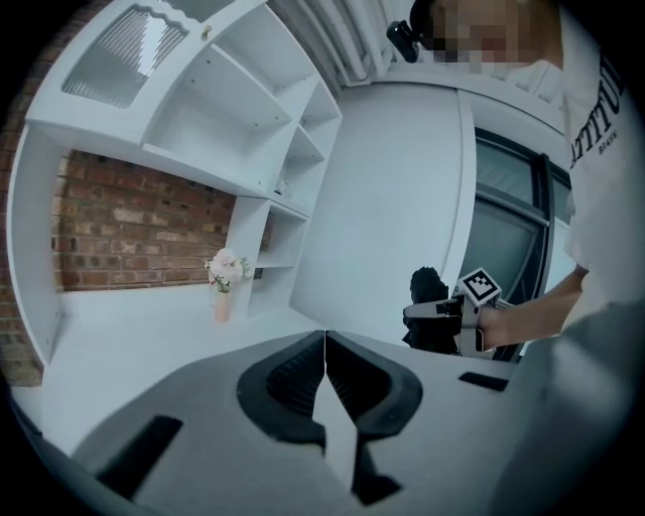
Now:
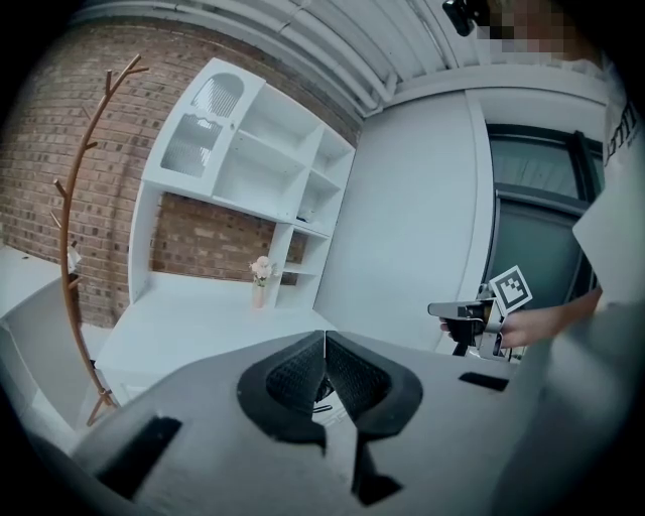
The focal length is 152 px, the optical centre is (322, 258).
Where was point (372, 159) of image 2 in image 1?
[351, 132]
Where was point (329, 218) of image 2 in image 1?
[308, 194]
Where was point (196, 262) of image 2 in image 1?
[121, 265]
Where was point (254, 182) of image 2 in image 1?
[209, 134]
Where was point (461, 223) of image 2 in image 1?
[444, 214]
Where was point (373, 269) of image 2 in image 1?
[352, 255]
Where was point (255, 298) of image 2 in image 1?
[217, 309]
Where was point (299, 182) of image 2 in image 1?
[279, 141]
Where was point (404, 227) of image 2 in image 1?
[388, 211]
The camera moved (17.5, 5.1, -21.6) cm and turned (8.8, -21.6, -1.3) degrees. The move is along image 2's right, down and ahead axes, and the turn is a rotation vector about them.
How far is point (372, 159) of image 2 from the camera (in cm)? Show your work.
In image 1: (351, 132)
Lens distortion: too large to triangulate
Estimated depth ~ 117.7 cm
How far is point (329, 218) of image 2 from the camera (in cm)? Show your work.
In image 1: (308, 194)
Lens distortion: small
Without the rotation = (308, 194) rotated by (-8.8, 21.6, 1.3) degrees = (367, 219)
Parallax in x = 367 - 329 = 38 px
Pixels from centre = 367 - 322 = 45 px
Depth = (focal length * move right - pixels from centre * move ahead) / parallax = (152 * 17.5 - 45 * (-21.6)) / 38 = (2660 - (-972)) / 38 = 3632 / 38 = 95.6 cm
